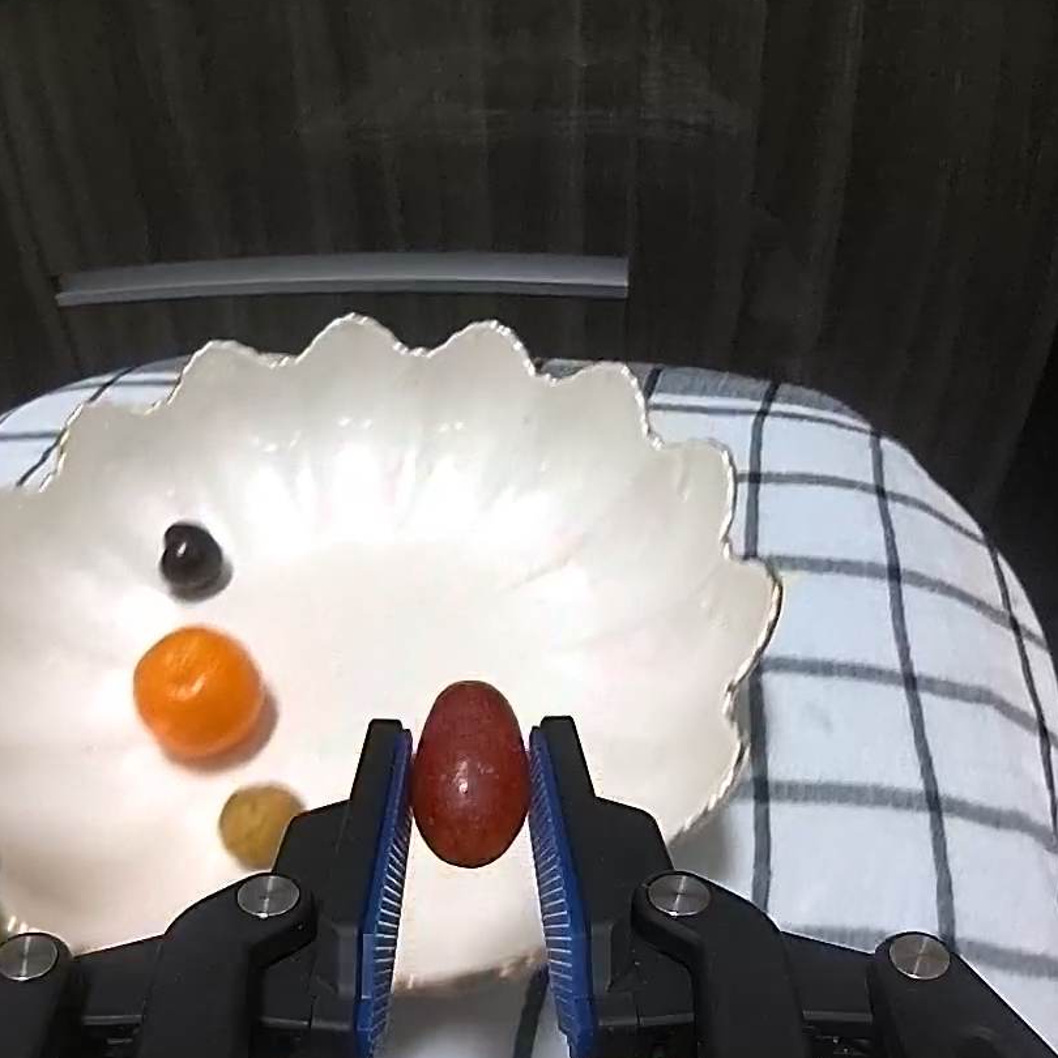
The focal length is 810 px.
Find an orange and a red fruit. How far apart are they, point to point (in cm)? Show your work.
Orange: pixel (199, 695), depth ≈ 24.3 cm
Red fruit: pixel (468, 789), depth ≈ 10.9 cm
Difference in the image plane ≈ 8.8 cm
Depth difference = 24.3 − 10.9 = 13.4 cm
Distance = √(difference in the image plane² + depth difference²) = √(8.8² + 13.4²) = 16.0 cm
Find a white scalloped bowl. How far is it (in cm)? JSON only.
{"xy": [417, 517], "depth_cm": 34.3}
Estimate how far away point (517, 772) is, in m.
0.113
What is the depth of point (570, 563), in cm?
30.8
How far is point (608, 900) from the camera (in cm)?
7.9
